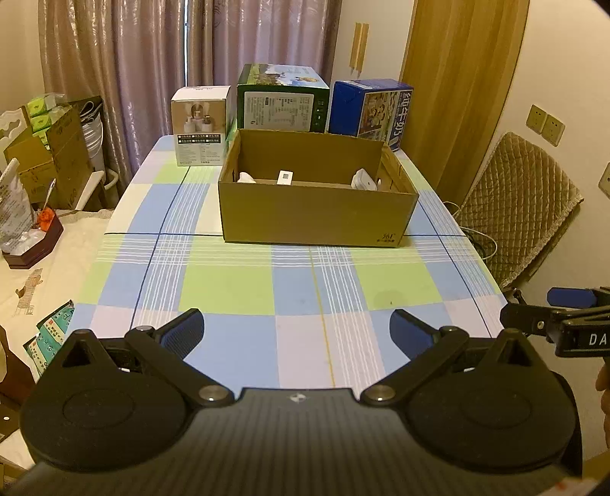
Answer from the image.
Tell me the distance from the viewpoint to the surface at (299, 62). Measure in cm. Answer: 141.8 cm
Find the depth of the surface at (291, 380). Measure in cm. Answer: 34.4 cm
How far into the scene is the surface at (395, 300), counting from the camera in cm? Answer: 45.6 cm
Q: distance between the surface at (106, 84) and the surface at (130, 214) in cm? Answer: 129.6 cm
Which is nearer to us in this shot, the surface at (444, 64) or the surface at (130, 214)? Answer: the surface at (130, 214)
If you stretched a string from the surface at (299, 62) straight to the surface at (291, 380), how long would it be in cm? Answer: 162.9 cm
